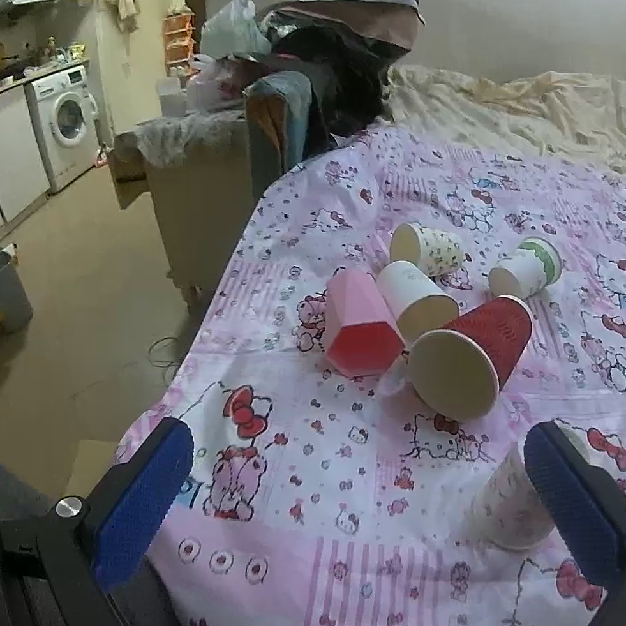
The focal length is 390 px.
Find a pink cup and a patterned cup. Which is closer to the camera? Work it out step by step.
Pink cup: at (363, 342), depth ≈ 33.4 cm
Patterned cup: at (434, 251), depth ≈ 45.0 cm
Depths: 33.4 < 45.0
Answer: pink cup
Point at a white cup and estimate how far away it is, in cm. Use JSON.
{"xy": [508, 513], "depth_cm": 21.6}
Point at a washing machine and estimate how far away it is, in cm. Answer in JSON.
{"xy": [62, 106], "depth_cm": 184.7}
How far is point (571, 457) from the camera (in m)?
0.09
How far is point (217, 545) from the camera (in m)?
0.21
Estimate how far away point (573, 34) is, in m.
1.28
